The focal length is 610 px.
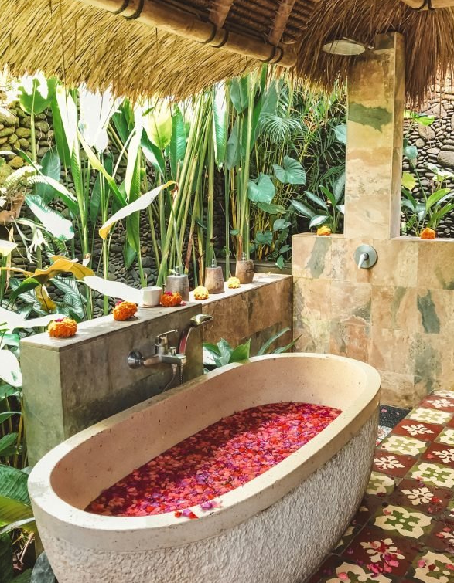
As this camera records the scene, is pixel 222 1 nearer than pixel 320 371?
Yes

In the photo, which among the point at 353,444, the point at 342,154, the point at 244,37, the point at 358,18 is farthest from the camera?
the point at 342,154

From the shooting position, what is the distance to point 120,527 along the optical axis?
1.68 meters

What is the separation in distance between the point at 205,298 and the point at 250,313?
531mm

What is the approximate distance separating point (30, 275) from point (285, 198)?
11.5 feet

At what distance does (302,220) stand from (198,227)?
1.55 metres

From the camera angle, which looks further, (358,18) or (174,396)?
(358,18)

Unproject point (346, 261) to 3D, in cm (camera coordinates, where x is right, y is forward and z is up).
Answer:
(87, 442, 22)

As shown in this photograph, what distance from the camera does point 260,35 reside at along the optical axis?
3.10 metres

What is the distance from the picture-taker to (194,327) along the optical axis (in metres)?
3.01

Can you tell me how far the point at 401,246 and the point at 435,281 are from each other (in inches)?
12.7

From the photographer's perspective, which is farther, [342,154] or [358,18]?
[342,154]

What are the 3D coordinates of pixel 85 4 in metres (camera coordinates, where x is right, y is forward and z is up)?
(-0.56, 2.39, 1.14)

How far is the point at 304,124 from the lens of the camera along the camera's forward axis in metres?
5.91

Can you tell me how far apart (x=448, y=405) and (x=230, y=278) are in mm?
1672

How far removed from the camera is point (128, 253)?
4.19 meters

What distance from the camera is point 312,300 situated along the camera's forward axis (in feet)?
15.3

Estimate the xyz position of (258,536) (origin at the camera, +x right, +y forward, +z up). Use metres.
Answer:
(0.10, 1.90, -0.77)

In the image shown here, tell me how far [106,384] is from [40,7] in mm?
1531

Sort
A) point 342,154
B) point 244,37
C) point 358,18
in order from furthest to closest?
1. point 342,154
2. point 358,18
3. point 244,37

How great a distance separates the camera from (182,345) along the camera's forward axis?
2.87m

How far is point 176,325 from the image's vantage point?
295 cm

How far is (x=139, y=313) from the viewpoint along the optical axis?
2854mm
